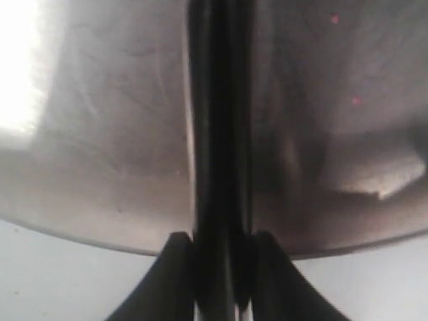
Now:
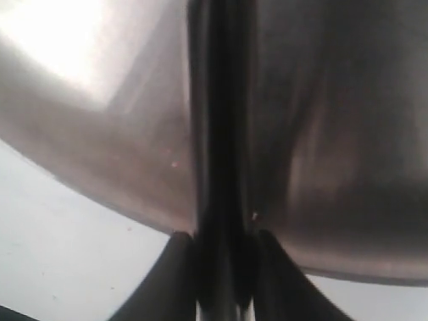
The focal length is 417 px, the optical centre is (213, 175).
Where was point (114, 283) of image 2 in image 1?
[17, 285]
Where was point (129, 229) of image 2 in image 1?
[17, 228]
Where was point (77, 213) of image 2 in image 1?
out of view
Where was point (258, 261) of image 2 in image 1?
on the gripper
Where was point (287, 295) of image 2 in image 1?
on the gripper
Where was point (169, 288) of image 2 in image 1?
on the gripper
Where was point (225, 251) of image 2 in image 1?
on the gripper
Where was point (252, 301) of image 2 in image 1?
on the gripper
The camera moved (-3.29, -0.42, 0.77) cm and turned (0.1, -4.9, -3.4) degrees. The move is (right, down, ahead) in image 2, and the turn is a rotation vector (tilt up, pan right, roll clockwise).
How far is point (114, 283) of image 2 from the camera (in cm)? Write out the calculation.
In image 1: (17, 285)
Lens distortion: small
Without the rotation = (17, 285) rotated by (-0.1, 4.9, 3.4) degrees = (53, 271)
Shift in x = 53 - 114 = -61 px
Pixels from centre = 53 - 213 = -160 px
Depth = (focal length · move right - pixels from centre · move ahead) / shift = (417 · (-3.29) - (-160) · 0.77) / (-61) = (-1371.93 - (-123.2)) / (-61) = -1248.73 / (-61) = 20.5 cm
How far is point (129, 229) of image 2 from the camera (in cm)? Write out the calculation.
In image 1: (17, 228)
Lens distortion: small
Without the rotation = (17, 228) rotated by (-0.1, 4.9, 3.4) degrees = (56, 217)
Shift in x = 56 - 129 = -73 px
Pixels from centre = 56 - 213 = -157 px
Depth = (focal length · move right - pixels from centre · move ahead) / shift = (417 · (-3.29) - (-157) · 0.77) / (-73) = (-1371.93 - (-120.89)) / (-73) = -1251.04 / (-73) = 17.1 cm
